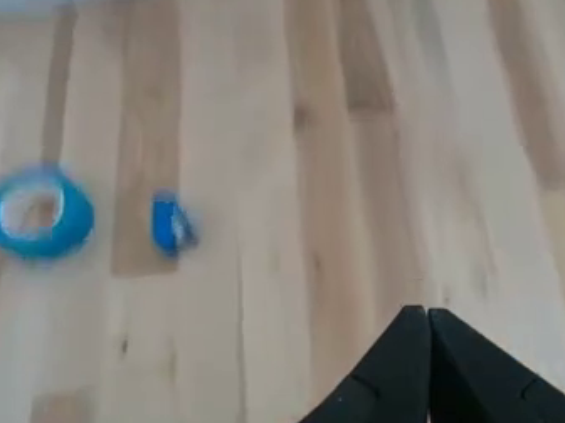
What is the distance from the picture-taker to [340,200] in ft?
1.319

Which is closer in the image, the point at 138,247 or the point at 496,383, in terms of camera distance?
the point at 496,383

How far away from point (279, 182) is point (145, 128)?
0.384ft

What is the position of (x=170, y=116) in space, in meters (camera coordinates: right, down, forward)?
(-0.084, -0.074, 0.454)

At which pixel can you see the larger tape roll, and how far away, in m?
[39, 212], 0.431 m

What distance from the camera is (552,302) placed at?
347 mm

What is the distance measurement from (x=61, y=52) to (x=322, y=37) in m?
0.216

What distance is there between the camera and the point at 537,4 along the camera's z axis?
0.461 m

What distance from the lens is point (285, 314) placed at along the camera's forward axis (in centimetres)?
37.1

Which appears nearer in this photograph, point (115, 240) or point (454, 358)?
point (454, 358)

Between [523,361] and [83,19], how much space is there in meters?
0.451

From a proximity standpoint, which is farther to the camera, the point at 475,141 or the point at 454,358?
the point at 475,141

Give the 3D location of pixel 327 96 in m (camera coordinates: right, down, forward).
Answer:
(0.037, -0.092, 0.445)

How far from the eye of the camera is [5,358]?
0.385 m

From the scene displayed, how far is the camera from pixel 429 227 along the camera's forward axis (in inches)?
15.10

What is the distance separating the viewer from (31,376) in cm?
37.7

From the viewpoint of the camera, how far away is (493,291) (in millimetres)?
356

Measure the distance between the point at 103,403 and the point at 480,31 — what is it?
0.404m
